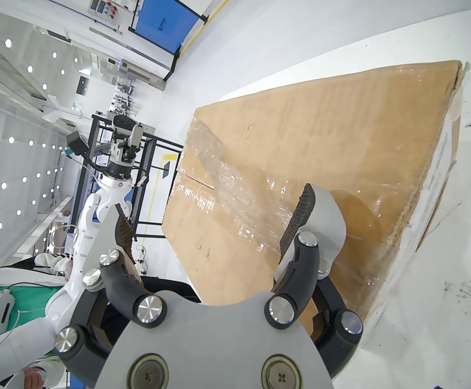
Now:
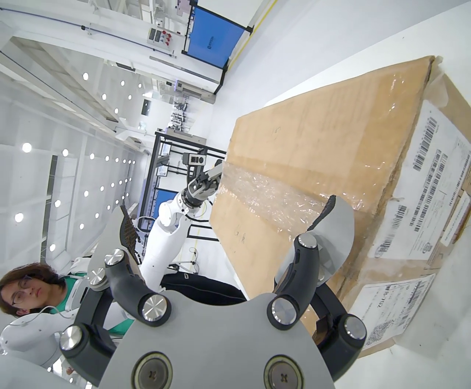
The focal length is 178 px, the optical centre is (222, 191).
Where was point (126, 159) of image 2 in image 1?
[56, 145]
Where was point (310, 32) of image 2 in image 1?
[266, 31]
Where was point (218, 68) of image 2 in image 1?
[169, 53]
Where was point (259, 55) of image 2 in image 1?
[216, 45]
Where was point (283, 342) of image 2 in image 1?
on the gripper
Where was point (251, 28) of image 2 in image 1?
[205, 18]
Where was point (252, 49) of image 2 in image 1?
[208, 38]
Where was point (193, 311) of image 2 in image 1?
on the gripper
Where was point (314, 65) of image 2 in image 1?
[269, 64]
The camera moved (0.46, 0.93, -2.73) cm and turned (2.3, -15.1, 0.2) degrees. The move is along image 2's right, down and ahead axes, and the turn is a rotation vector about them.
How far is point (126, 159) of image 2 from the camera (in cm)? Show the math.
In image 1: (56, 145)
Lens distortion: small
Corrected for the turn = (56, 145) rotated by (-2.3, 15.1, -0.2) degrees = (129, 160)
Disparity in x = 129 - 126 = 3 px, too small to triangulate
Estimated depth: about 603.9 cm
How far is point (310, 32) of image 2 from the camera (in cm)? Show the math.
In image 1: (266, 31)
Lens distortion: too large to triangulate
Estimated depth: about 142.7 cm
